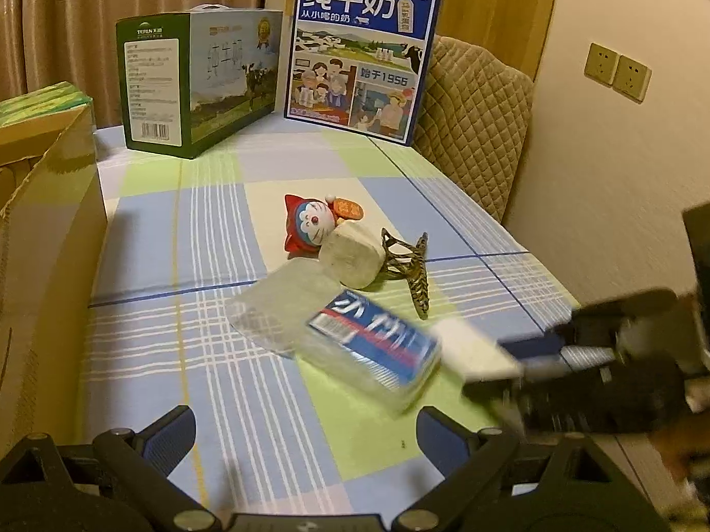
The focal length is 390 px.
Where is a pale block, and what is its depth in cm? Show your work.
Pixel: (352, 255)
Opposite edges: (327, 236), (380, 270)
Span in the image = sqrt((380 - 327)**2 + (270 - 236)**2) = 63 px
Actual span ~ 5.0 cm
Depth = focal length * actual span / span in the image = 390 * 5.0 / 63 = 31.0 cm
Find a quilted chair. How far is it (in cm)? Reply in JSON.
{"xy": [471, 129], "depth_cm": 69.5}
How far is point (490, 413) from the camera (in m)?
0.237
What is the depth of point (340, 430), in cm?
22.4
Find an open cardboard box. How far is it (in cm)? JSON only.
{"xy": [8, 279], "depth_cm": 13.4}
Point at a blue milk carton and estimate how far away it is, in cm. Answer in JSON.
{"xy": [363, 58], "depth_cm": 49.5}
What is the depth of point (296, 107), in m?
0.592
